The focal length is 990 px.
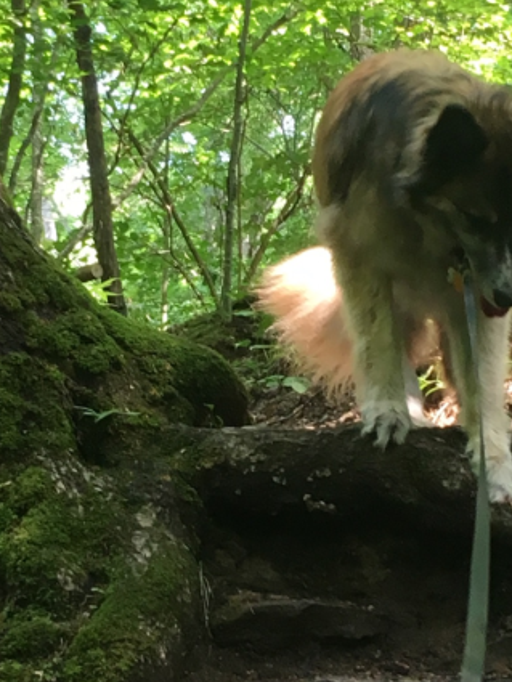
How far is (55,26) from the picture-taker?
25.4 feet

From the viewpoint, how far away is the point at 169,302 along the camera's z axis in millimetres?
15758

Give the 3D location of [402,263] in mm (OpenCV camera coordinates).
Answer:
(710, -372, 4828)

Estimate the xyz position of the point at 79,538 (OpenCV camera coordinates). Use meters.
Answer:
(-0.63, 0.70, 3.52)

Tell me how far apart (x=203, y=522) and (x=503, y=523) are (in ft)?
3.87

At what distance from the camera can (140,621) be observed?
129 inches

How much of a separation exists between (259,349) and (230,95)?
5620mm

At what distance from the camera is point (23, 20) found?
7.57 m

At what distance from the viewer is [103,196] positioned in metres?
7.84

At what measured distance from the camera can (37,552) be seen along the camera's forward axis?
11.2 feet

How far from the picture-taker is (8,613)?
3.31 meters

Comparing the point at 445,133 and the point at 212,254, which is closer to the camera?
the point at 445,133

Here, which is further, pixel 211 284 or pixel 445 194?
pixel 211 284

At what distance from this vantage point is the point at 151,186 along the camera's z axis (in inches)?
449

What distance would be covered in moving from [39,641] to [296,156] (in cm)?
798

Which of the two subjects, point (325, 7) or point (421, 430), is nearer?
point (421, 430)

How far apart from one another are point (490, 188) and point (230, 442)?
1652 millimetres

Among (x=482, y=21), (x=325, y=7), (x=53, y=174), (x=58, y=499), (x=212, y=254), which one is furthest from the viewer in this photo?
(x=53, y=174)

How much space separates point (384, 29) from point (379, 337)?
24.9 feet

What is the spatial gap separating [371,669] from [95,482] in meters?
1.25

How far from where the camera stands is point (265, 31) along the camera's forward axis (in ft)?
34.1

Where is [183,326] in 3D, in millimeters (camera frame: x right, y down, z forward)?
(-670, -129, 9326)

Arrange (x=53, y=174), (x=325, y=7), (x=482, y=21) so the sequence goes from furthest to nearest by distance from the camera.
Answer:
(x=53, y=174) → (x=482, y=21) → (x=325, y=7)
